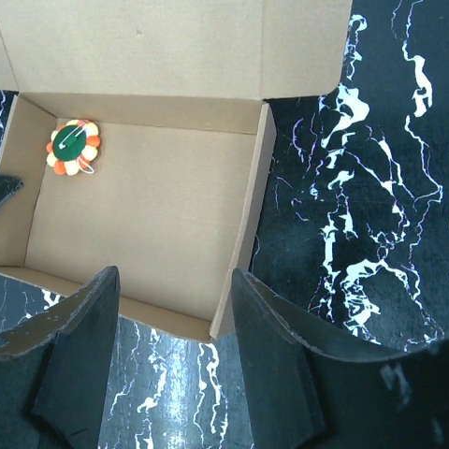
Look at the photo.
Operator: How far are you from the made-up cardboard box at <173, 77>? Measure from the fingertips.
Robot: 20.1 cm.
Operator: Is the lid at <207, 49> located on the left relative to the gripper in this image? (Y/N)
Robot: N.
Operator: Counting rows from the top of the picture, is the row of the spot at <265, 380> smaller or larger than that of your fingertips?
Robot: Larger.
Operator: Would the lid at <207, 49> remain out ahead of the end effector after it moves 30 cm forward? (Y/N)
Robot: N.
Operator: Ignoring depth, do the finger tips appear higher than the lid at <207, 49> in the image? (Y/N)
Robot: N.
